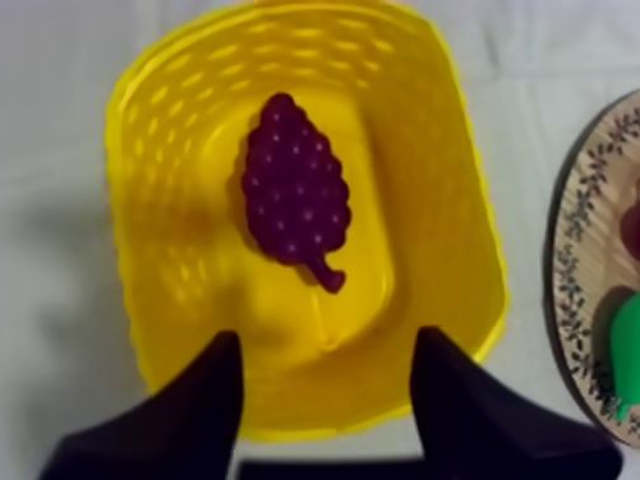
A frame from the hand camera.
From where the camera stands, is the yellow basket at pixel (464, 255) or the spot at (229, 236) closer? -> yellow basket at pixel (464, 255)
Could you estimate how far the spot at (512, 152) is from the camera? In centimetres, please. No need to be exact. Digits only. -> 35
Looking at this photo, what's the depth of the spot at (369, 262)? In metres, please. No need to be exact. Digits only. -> 0.35
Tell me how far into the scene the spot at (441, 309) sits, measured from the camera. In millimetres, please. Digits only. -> 300
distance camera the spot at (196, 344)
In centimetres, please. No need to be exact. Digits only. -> 29
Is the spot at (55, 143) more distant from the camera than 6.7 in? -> Yep
